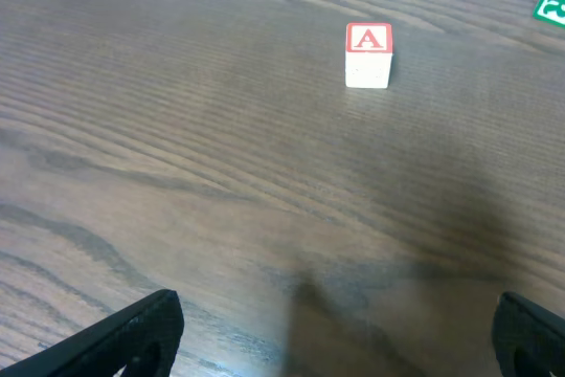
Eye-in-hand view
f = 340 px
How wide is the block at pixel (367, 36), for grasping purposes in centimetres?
3cm.

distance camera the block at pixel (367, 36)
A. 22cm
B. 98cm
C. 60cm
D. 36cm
A

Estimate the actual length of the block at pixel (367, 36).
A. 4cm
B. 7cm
A

